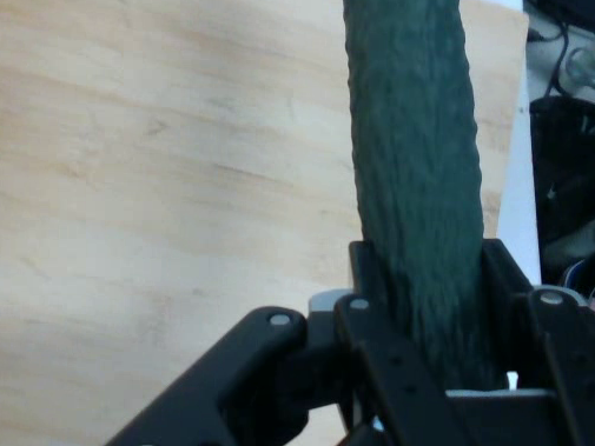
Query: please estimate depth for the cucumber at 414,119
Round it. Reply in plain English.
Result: The cucumber at 414,119 has a depth from the camera of 18 centimetres.
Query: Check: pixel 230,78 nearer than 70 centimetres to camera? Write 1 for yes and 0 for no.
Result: 1
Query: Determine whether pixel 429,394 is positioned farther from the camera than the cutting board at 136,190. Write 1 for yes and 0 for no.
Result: 0
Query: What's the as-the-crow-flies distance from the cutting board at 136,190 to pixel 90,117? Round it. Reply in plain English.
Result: Measured point to point, the cutting board at 136,190 and pixel 90,117 are 5 centimetres apart.
